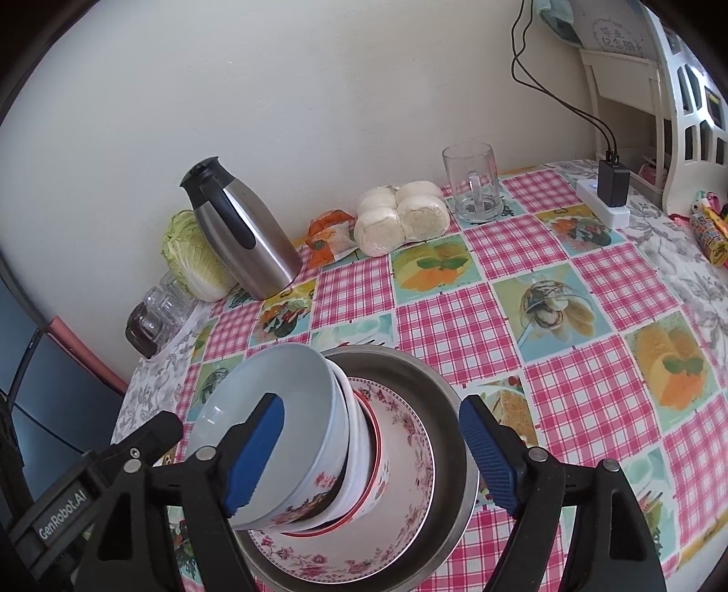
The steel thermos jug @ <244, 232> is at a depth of 364 mm.
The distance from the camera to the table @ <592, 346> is 215 mm.
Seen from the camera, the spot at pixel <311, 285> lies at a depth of 462 mm.
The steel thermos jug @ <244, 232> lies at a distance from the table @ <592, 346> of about 460 mm.
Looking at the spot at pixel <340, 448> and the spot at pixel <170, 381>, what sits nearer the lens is the spot at pixel <340, 448>.
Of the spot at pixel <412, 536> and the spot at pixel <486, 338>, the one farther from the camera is the spot at pixel <486, 338>.
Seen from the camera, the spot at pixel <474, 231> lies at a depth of 392 mm.
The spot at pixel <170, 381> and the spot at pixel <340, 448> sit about 534 mm from each other.
